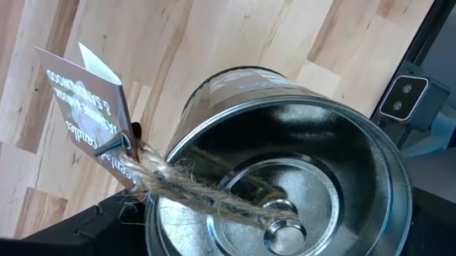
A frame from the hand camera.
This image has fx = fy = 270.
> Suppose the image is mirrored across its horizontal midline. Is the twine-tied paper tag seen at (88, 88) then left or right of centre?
left
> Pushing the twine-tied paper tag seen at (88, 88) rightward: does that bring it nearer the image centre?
yes
